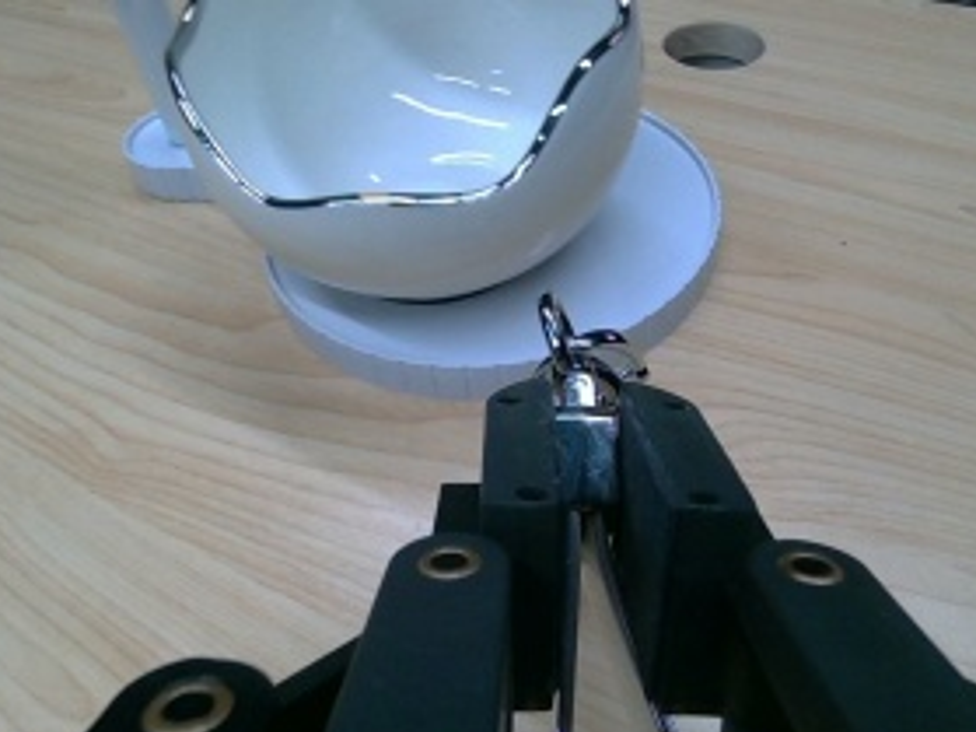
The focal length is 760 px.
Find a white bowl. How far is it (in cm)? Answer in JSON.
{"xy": [404, 131], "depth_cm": 26.8}
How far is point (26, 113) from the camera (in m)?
0.376
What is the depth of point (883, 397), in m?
0.232
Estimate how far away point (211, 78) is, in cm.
22.8
